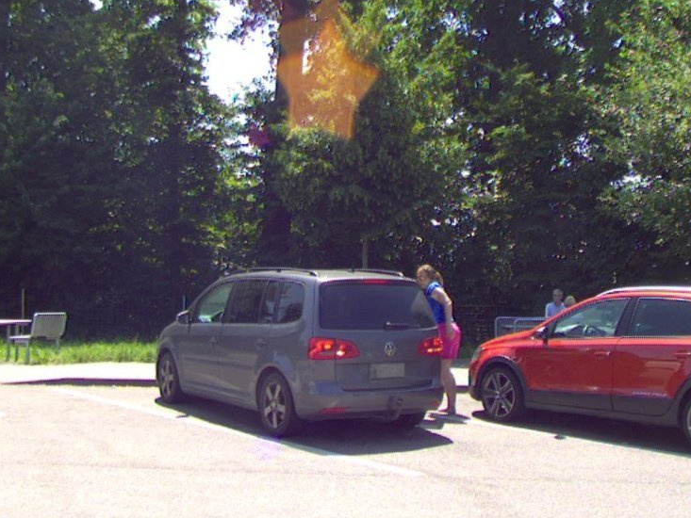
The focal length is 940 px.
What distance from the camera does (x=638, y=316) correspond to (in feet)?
30.6

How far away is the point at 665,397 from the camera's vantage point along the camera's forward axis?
889 centimetres

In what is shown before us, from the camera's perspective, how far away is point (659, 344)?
8991 mm

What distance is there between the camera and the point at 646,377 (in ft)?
29.8

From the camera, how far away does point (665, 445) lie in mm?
8841

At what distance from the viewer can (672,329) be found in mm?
8950

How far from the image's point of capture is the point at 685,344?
8791mm

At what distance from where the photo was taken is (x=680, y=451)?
336 inches

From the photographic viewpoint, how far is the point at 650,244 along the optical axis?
24455mm
